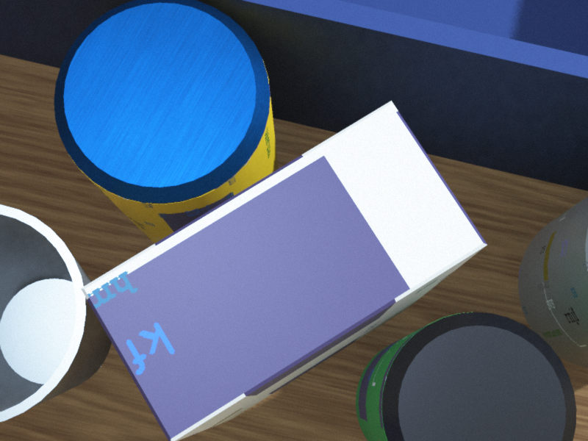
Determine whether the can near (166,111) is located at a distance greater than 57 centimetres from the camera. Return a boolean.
false
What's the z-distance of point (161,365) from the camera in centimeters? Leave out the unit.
20.5
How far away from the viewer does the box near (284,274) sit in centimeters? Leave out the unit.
20.9
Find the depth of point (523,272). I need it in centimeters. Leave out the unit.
37.3
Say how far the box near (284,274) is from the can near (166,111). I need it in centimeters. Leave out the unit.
8.8
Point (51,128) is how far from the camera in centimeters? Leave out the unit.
40.2
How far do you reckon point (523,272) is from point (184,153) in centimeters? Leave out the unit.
16.6
